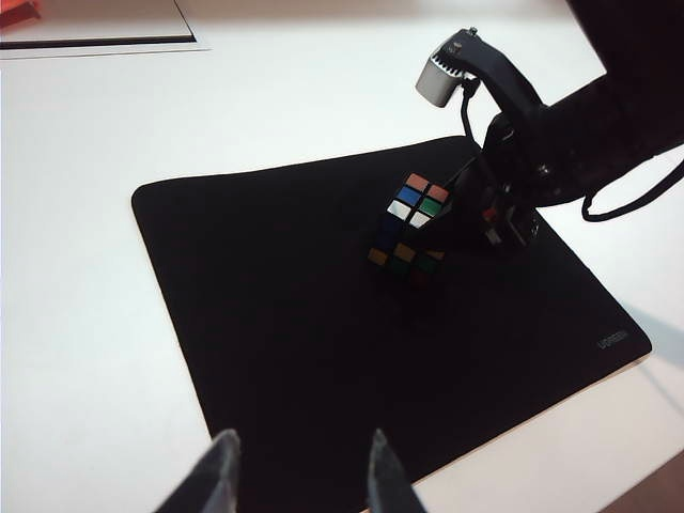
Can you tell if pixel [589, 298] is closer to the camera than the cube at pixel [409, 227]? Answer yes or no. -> No
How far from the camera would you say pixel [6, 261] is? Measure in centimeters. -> Somewhere near 33.5 centimeters.
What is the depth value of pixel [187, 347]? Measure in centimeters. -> Pixel [187, 347] sits about 32.6 centimeters away.
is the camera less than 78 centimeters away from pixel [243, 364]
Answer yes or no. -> Yes
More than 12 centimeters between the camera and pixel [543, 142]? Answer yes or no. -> Yes
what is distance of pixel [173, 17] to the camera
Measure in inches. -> 22.4 inches from the camera.
